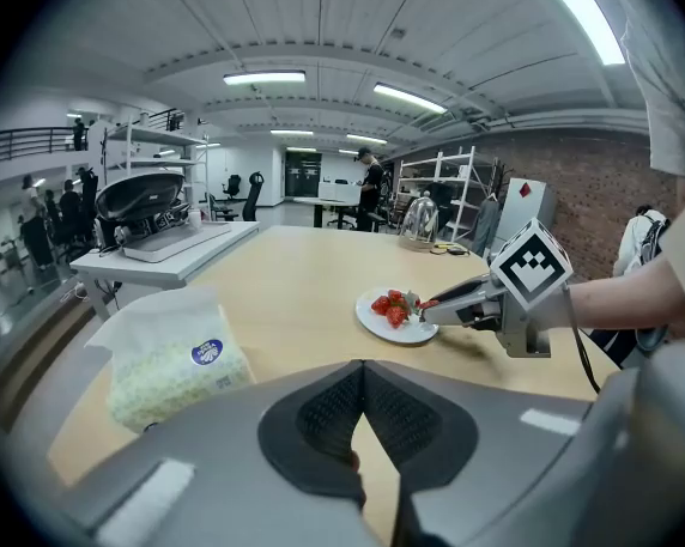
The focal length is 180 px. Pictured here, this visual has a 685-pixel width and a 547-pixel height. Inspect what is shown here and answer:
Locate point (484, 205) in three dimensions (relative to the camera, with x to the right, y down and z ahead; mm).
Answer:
(2148, -1066, 2194)

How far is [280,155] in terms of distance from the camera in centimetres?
568.0

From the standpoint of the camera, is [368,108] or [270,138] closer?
[368,108]

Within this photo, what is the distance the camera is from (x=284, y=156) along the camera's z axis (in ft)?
19.129

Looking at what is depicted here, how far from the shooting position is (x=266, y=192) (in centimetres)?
574.5

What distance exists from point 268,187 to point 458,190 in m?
5.673

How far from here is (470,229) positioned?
9.251 ft

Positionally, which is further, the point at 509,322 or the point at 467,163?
the point at 467,163

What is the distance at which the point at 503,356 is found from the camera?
0.218m

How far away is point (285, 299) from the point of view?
34.0 centimetres

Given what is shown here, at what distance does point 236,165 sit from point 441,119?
6267mm

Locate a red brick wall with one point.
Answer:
[595, 184]

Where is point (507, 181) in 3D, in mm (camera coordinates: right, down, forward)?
(2698, -1569, 2113)

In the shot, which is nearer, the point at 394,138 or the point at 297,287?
the point at 297,287

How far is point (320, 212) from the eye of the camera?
2.622 m

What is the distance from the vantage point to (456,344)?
250mm

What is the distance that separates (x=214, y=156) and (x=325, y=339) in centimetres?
783.1

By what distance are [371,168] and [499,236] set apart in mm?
1966
